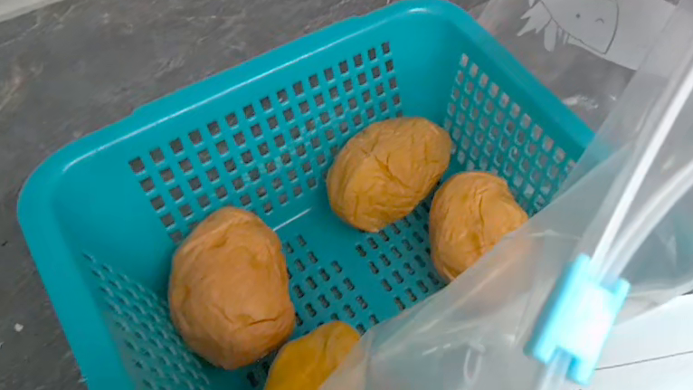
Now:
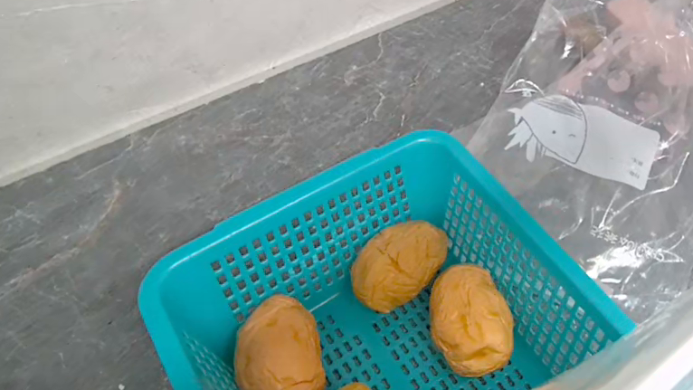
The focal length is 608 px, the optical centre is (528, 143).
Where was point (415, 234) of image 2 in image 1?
[410, 133]
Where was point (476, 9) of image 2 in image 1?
out of view
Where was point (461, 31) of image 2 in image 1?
out of view
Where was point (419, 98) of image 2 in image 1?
out of view
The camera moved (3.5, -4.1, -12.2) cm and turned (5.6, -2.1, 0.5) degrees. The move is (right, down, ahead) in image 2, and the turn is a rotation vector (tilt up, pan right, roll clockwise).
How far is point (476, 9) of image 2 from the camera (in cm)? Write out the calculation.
Match in image 1: out of view, so can't triangulate
Depth ≈ 87.3 cm
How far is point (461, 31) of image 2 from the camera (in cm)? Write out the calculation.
Match in image 1: out of view, so can't triangulate
Depth ≈ 83.4 cm
